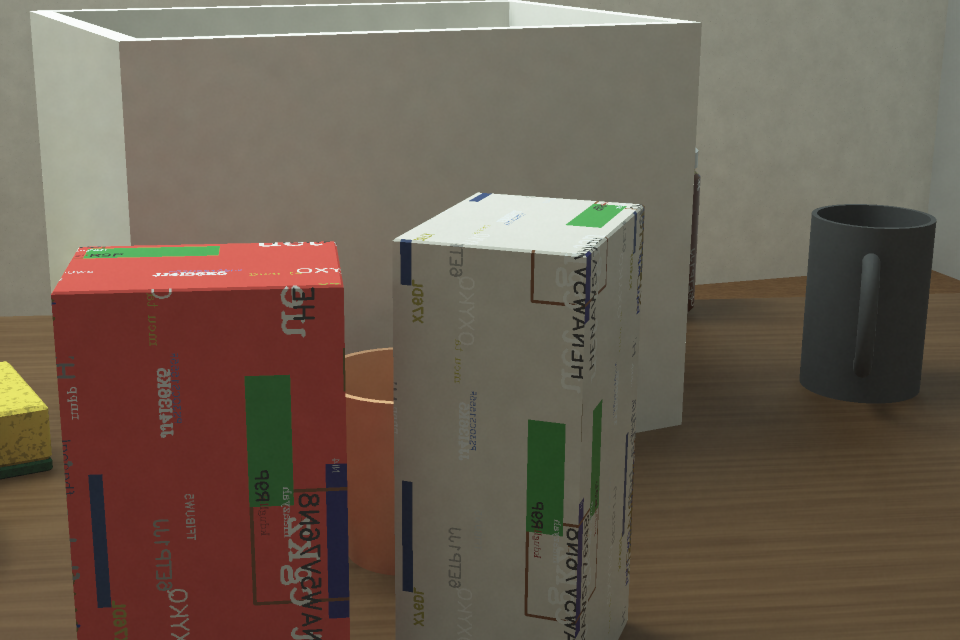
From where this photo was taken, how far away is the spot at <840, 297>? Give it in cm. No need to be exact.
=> 82 centimeters
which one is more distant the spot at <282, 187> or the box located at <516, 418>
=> the spot at <282, 187>
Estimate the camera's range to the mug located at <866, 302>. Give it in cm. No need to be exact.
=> 78 centimeters
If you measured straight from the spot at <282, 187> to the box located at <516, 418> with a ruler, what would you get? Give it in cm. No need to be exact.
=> 23 centimeters
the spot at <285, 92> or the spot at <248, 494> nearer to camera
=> the spot at <248, 494>
